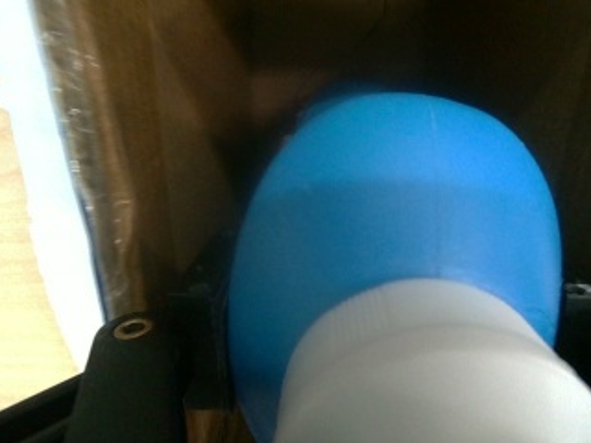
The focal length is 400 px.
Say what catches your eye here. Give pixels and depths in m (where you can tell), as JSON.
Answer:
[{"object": "white cap", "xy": [438, 370]}, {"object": "blue bottle", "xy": [398, 229], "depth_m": 0.066}]

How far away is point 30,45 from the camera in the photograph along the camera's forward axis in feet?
0.727

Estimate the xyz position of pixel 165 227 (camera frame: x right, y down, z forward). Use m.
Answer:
(-0.023, 0.001, 0.073)

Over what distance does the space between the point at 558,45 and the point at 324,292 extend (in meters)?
0.082

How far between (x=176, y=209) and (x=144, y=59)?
0.029m

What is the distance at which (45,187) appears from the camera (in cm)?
25.0

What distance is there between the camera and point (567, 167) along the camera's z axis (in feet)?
0.229

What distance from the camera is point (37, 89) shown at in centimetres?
22.9

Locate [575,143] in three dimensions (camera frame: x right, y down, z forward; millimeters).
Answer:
(59, -17, 80)

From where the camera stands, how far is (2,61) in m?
0.226

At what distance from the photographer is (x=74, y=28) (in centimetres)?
5.8

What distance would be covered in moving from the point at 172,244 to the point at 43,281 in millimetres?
250

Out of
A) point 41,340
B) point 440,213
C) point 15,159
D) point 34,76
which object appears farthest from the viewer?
point 41,340

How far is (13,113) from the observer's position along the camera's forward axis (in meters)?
0.236

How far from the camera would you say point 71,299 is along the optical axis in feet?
0.906

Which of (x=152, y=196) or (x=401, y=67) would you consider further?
(x=401, y=67)

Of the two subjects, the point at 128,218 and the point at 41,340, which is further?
the point at 41,340
